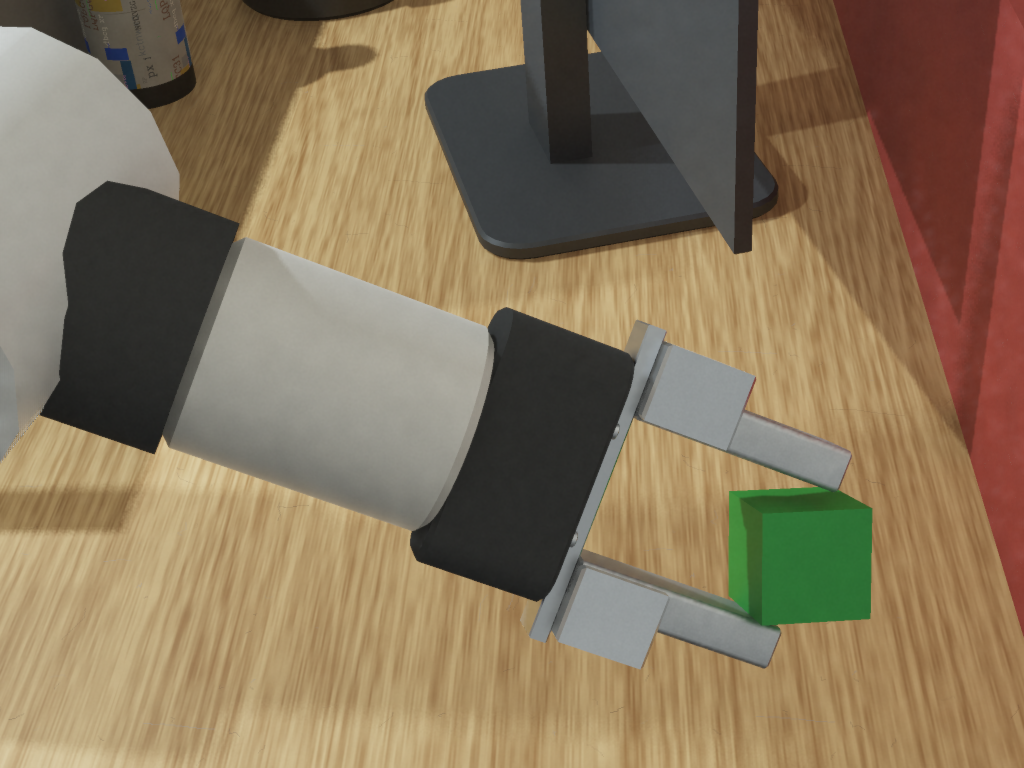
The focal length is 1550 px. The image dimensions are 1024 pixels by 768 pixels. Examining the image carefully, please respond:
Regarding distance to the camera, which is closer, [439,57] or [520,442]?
[520,442]

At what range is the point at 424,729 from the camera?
0.572 meters

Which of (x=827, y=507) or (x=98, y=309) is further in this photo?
(x=827, y=507)

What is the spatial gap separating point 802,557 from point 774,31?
64.9cm

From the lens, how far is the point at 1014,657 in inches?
22.84

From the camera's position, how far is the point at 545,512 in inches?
17.60

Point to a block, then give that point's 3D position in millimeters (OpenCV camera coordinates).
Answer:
(800, 555), at (86, 51, 461)

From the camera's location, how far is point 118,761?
570mm

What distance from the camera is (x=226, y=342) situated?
1.353ft

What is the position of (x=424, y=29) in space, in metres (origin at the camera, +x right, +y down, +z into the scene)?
(-0.061, -0.247, 1.079)

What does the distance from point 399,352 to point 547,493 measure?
0.061 metres

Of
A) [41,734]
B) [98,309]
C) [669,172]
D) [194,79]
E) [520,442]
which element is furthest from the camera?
[194,79]

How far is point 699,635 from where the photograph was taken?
1.525ft

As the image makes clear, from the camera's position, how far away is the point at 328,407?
419 mm

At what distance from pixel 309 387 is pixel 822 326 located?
1.318 feet

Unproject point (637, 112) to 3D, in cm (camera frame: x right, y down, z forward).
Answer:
(7.6, -16.4, 93.4)

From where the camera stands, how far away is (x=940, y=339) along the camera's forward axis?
2.396 feet

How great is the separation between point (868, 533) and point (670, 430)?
68 millimetres
